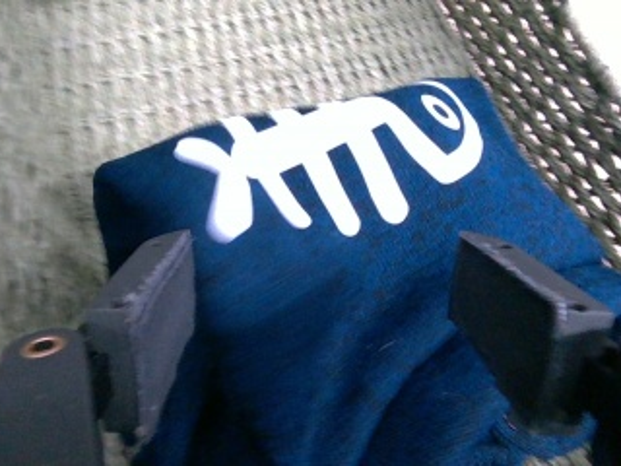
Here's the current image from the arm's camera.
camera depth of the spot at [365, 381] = 5.1in
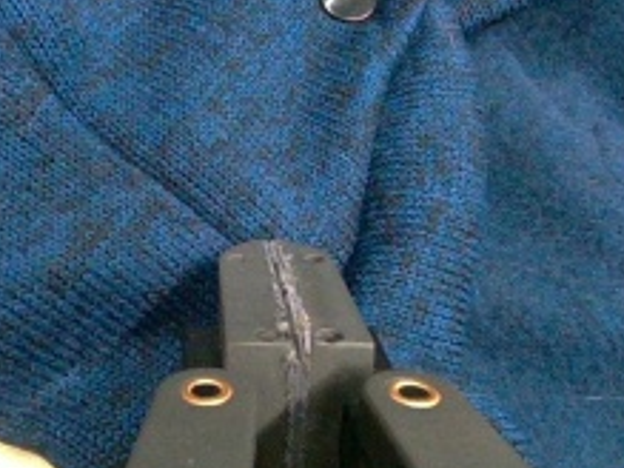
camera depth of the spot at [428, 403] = 2.8in
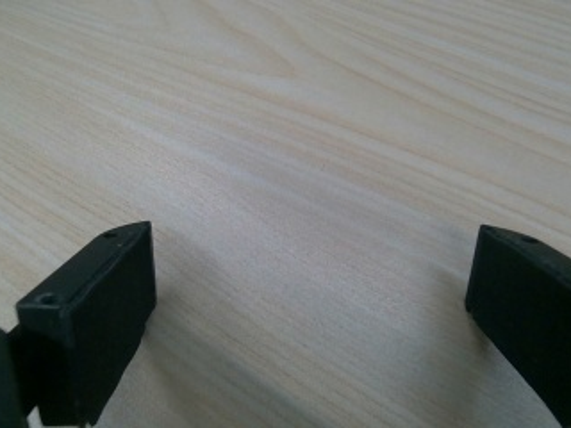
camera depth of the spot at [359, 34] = 6.1in
